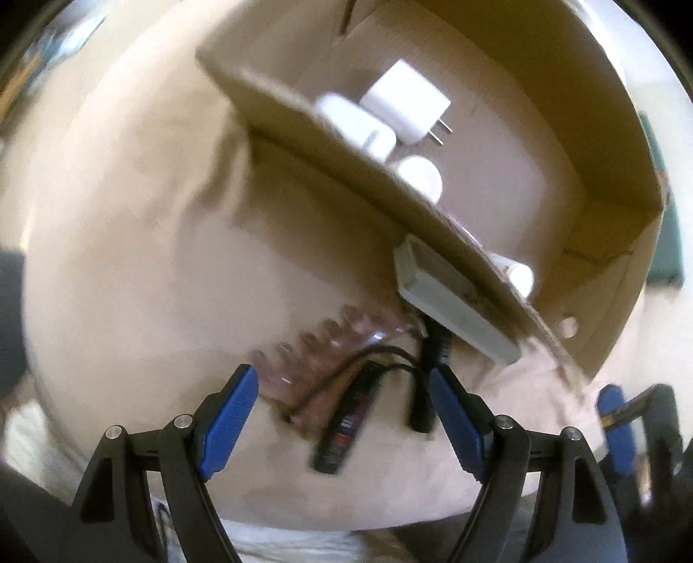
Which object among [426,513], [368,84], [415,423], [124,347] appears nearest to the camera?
[124,347]

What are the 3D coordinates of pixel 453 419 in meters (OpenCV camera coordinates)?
(0.039, 0.045, 0.083)

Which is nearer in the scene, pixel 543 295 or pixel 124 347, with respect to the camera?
pixel 124 347

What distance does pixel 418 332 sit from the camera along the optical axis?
0.168 meters

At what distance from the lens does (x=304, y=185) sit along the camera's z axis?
13.7cm

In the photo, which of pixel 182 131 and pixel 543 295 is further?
pixel 543 295

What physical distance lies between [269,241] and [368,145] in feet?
0.246

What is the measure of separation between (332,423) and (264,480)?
0.065 m

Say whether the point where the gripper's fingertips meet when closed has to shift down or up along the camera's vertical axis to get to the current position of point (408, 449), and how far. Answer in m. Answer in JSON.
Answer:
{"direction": "down", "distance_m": 0.082}

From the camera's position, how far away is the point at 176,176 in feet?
0.372

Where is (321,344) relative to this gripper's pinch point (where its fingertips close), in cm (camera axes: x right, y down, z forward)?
(-1.2, -0.7, 1.7)

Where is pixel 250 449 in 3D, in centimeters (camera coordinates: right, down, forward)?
(-5.7, 9.5, 13.7)

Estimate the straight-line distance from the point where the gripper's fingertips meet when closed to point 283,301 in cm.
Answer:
4.5

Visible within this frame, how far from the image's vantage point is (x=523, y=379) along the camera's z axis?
214 millimetres

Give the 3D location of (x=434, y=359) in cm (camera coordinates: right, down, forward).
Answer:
(6.0, 4.3, 16.7)

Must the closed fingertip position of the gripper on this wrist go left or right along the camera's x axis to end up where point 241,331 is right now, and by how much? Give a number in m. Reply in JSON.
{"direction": "left", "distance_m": 0.053}

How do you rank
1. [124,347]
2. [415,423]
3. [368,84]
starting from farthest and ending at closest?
[415,423] > [368,84] > [124,347]

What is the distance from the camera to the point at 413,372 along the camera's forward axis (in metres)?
0.169

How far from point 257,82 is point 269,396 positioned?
144mm

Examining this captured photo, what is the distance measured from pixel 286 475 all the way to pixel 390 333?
0.118m

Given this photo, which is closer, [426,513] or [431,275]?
[431,275]

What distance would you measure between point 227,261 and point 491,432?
13.6 cm

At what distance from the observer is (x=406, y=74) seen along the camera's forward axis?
11.0cm

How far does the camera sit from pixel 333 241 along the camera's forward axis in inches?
5.70

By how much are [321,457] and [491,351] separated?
0.131 metres

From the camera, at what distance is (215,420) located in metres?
0.070

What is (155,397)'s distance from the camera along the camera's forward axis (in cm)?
11.8
